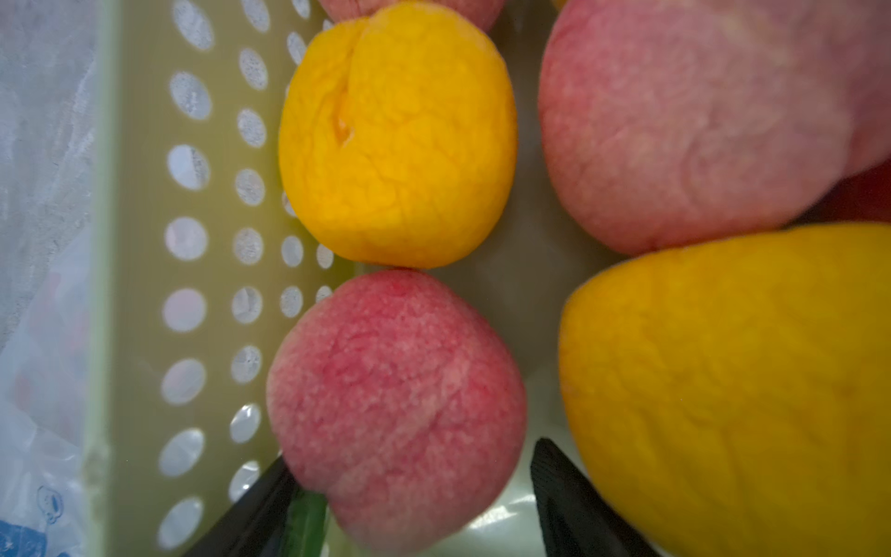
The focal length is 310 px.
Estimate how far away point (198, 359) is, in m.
0.077
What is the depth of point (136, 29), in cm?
6.3
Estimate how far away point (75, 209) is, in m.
0.198
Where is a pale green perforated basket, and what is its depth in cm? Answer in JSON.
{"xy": [211, 268], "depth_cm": 7.8}
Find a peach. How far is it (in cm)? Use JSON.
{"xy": [397, 393], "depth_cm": 6.8}
